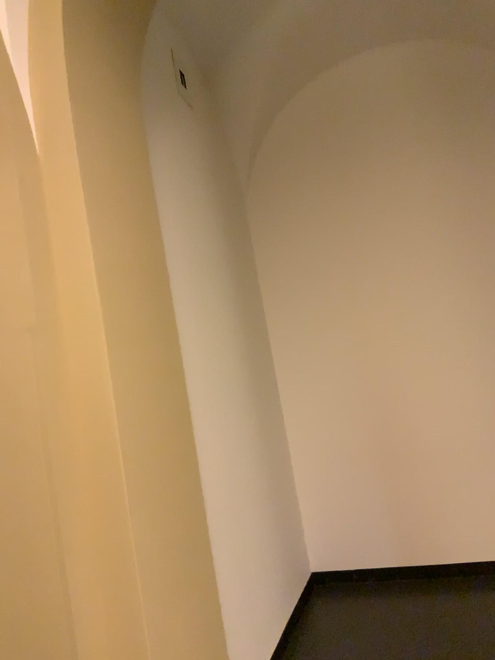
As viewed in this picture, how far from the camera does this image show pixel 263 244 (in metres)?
4.20

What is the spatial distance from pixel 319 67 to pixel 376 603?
3.72 m

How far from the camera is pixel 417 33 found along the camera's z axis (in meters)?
3.89

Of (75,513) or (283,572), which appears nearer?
(75,513)

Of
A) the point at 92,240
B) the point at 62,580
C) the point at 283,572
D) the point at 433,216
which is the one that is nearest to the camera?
the point at 62,580

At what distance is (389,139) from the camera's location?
397 cm

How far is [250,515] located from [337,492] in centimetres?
113

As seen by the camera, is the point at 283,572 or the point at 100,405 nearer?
the point at 100,405

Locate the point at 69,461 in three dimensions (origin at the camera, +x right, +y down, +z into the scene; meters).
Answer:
(-0.51, 0.40, 1.59)

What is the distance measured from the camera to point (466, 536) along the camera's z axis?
368 centimetres

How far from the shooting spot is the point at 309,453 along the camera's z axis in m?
4.00

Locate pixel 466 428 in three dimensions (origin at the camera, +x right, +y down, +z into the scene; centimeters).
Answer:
(148, 71, 371)

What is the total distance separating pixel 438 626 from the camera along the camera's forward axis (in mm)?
3080

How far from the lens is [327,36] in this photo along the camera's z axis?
3.86 m

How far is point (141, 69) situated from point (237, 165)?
73.4 inches

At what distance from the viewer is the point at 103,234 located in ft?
5.81

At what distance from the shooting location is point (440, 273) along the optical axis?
382cm

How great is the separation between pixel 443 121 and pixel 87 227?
307 centimetres

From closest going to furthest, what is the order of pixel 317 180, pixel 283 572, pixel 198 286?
pixel 198 286 < pixel 283 572 < pixel 317 180

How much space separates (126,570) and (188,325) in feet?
4.14

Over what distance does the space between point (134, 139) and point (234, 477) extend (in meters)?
1.73

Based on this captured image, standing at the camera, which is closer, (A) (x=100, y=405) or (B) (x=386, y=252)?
(A) (x=100, y=405)

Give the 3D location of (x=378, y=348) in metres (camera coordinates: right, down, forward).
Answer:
(0.94, 0.18, 3.92)
